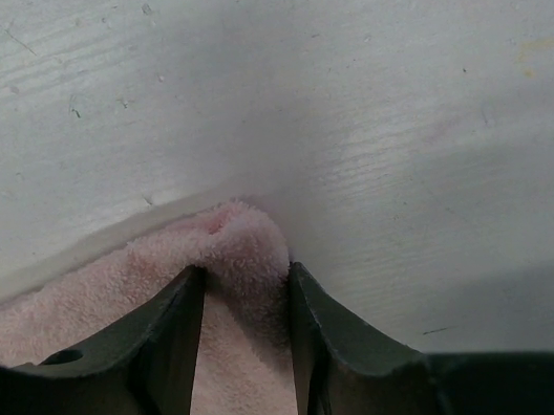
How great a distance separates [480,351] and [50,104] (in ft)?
0.621

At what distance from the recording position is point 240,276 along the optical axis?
0.475 feet

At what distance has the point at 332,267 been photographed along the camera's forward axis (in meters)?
0.155

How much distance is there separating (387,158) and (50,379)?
119 millimetres

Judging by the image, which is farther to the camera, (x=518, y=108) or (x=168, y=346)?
(x=518, y=108)

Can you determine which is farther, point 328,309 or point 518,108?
point 518,108

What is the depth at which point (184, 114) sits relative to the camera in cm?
13.1

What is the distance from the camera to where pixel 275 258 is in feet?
0.480

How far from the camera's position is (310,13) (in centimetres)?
11.9

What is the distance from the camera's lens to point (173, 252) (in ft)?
0.476

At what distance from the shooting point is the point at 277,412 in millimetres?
174

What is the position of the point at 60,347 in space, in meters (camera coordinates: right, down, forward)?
(-0.087, 0.056, 0.162)

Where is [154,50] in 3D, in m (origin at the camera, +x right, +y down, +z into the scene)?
(-0.037, -0.048, 0.122)

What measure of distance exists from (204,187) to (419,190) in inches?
2.94

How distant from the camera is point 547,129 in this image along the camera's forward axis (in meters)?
0.135

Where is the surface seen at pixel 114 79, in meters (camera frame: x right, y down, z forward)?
(-0.051, -0.040, 0.126)

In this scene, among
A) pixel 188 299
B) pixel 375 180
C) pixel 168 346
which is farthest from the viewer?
pixel 375 180

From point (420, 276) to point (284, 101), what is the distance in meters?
0.084

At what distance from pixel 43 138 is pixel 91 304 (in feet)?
0.209

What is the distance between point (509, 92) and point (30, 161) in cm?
15.9

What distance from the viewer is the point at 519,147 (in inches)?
5.39

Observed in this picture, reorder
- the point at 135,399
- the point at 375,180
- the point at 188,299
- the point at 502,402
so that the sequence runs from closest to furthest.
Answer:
the point at 502,402 < the point at 135,399 < the point at 188,299 < the point at 375,180

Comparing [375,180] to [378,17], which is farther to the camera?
[375,180]
